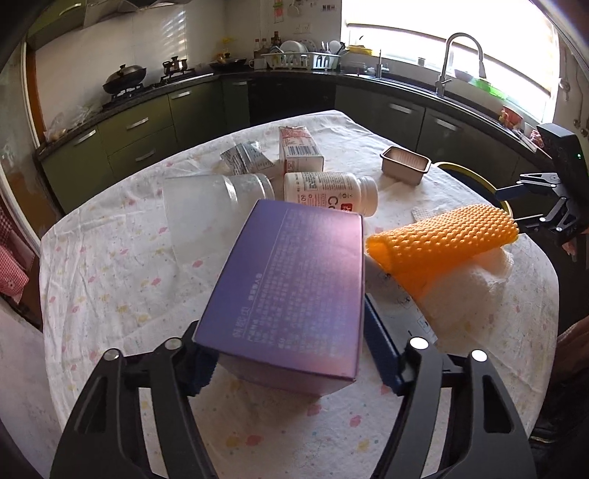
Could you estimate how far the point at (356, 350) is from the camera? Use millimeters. About 62 mm.
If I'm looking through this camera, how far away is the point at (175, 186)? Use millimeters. It's about 146 mm away.
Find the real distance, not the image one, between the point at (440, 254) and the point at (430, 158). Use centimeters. Roughly 81.0 cm in a straight line.
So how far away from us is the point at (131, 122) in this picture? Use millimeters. Around 910 mm.
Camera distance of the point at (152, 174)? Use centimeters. Somewhere near 25.2 cm.
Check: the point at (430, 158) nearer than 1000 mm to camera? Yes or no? yes
